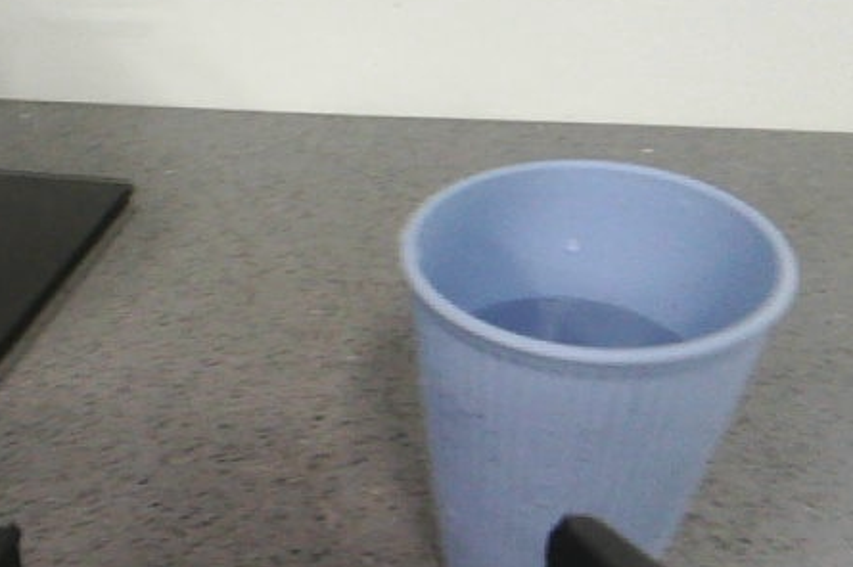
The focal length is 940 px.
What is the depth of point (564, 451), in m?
0.193
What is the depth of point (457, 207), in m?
0.237
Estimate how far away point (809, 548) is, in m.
0.272
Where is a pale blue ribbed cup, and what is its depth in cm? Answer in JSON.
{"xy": [633, 286], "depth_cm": 24.7}
